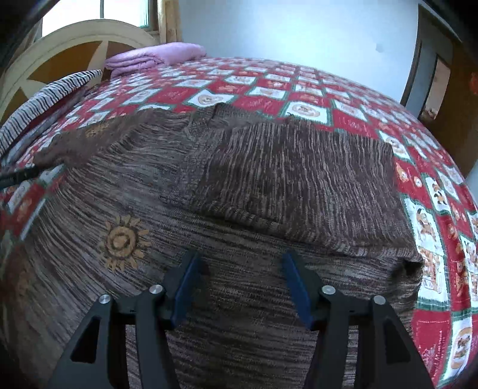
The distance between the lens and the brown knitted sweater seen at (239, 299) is 3.9 inches.
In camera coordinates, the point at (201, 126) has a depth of 8.8 inches.
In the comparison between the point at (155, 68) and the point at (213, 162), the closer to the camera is the point at (213, 162).
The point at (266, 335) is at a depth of 3.3 inches.
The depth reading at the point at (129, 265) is 4.3 inches.
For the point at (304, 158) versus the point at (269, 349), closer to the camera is the point at (269, 349).
